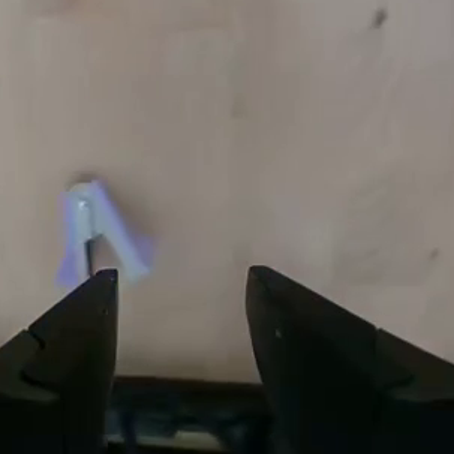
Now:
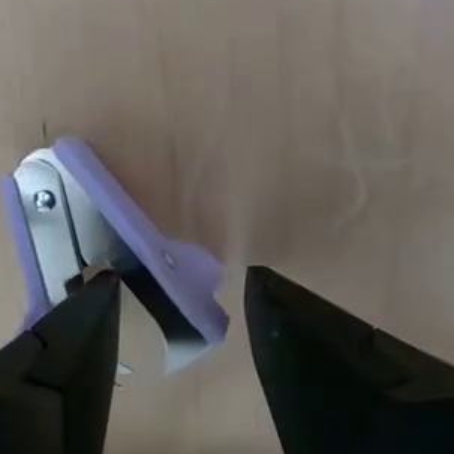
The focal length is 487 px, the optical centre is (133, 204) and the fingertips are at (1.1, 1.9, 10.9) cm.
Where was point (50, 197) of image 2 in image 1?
[84, 203]
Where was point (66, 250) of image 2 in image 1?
[88, 228]
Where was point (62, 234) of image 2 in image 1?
[88, 219]
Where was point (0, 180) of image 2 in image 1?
[58, 192]
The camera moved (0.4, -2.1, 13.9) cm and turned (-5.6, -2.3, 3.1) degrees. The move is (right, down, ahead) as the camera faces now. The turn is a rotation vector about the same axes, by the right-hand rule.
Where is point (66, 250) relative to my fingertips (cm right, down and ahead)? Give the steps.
Match in image 1: (88, 228)
Lens distortion: small
Corrected for the turn = (88, 228) rotated by (5.6, 2.3, -3.1) degrees = (108, 182)
Disparity in y = 182 - 250 = -68 px
Pixels from centre = 182 - 204 = -22 px
Depth = (focal length × move down - pixels from centre × move ahead) / disparity = (487 × (-2.1) - (-22) × 13.9) / (-68) = (-1022.7 - (-305.8)) / (-68) = -716.9 / (-68) = 10.5 cm
Right of the camera = (x - centre x) × depth / focal length = (66 - 133) × 10.5 / 487 = -1.4 cm
Down from the camera = (y - centre y) × depth / focal length = (250 - 204) × 10.5 / 487 = 1.0 cm
From the fingertips = (right, down, depth) - fingertips = (-1.4, 1.0, 10.5) - (1.1, 1.9, 10.9) = (-2.5, -0.9, -0.4) cm
Between the fingers? maybe
